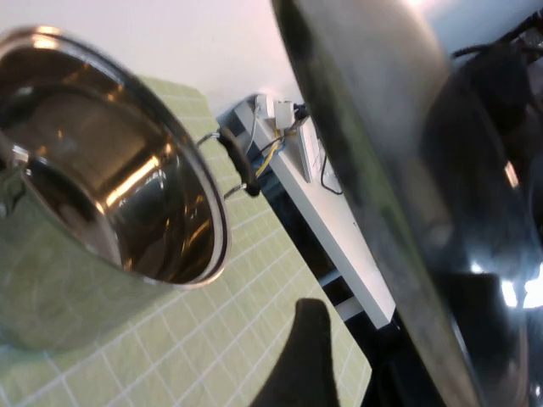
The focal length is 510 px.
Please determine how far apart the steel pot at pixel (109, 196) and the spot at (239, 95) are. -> roughly 25.0 inches
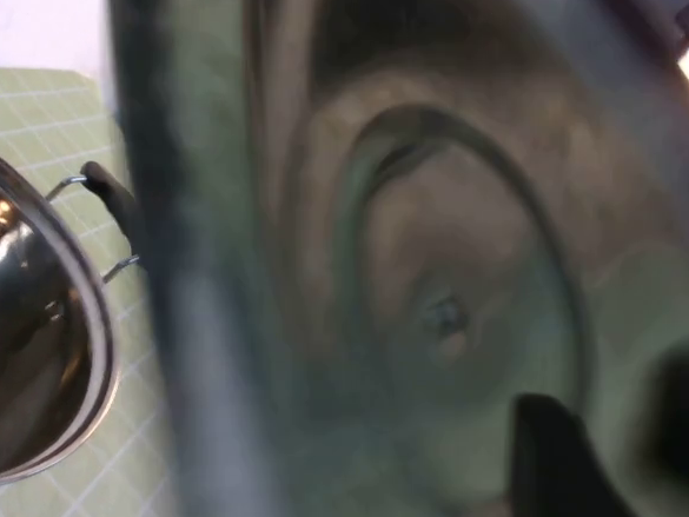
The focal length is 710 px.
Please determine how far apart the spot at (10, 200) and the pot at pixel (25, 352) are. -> roughly 3.7 inches
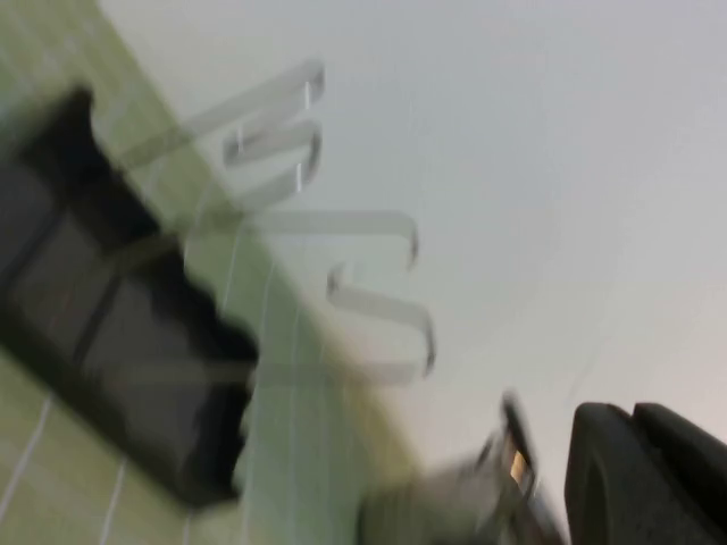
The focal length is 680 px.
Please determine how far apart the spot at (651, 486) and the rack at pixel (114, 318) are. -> roughly 12.7 inches
